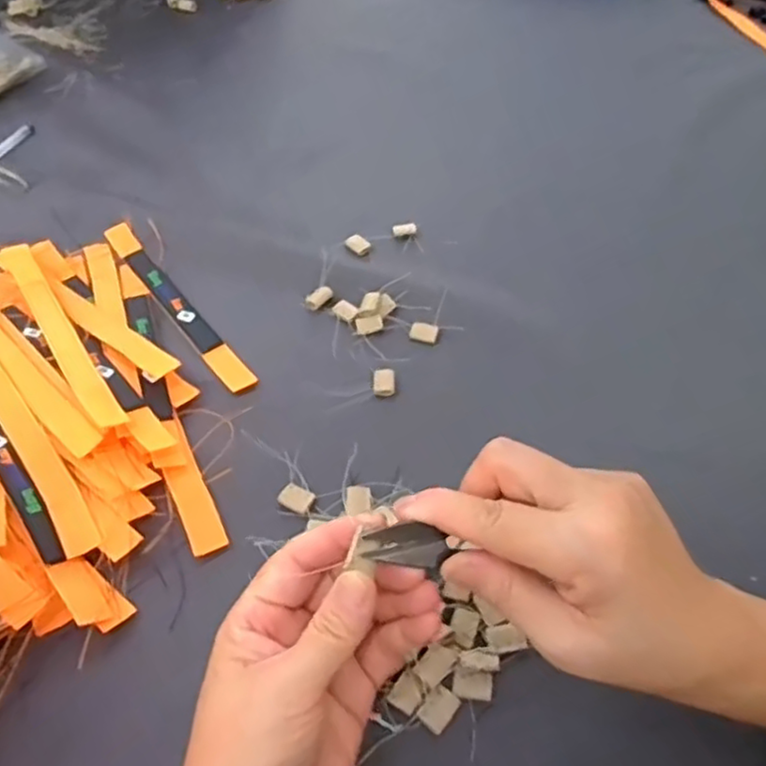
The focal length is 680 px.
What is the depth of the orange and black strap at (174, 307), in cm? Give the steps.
Endpoints: (110, 227), (247, 389)
Actual size ≈ 16.9 cm
Apparent size = √((247 − 110)² + (389 − 227)²) = 212 px
Distance from the camera = focal length × actual size ÷ apparent size = 680 × 16.9 ÷ 212 = 54.2 cm
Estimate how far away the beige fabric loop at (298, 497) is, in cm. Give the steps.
Endpoints: (280, 491), (312, 507)
Actual size ≈ 2.2 cm
Apparent size = √((312 − 280)² + (507 − 491)²) = 36 px
Distance from the camera = focal length × actual size ÷ apparent size = 680 × 2.2 ÷ 36 = 41.6 cm
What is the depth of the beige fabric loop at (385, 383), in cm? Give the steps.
Endpoints: (384, 368), (384, 398)
Actual size ≈ 2.1 cm
Apparent size = 398 − 368 = 30 px
Distance from the camera = focal length × actual size ÷ apparent size = 680 × 2.1 ÷ 30 = 47.6 cm
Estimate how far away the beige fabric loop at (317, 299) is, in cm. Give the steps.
Endpoints: (307, 307), (331, 288)
Actual size ≈ 2.4 cm
Apparent size = √((331 − 307)² + (307 − 288)²) = 31 px
Distance from the camera = focal length × actual size ÷ apparent size = 680 × 2.4 ÷ 31 = 52.6 cm
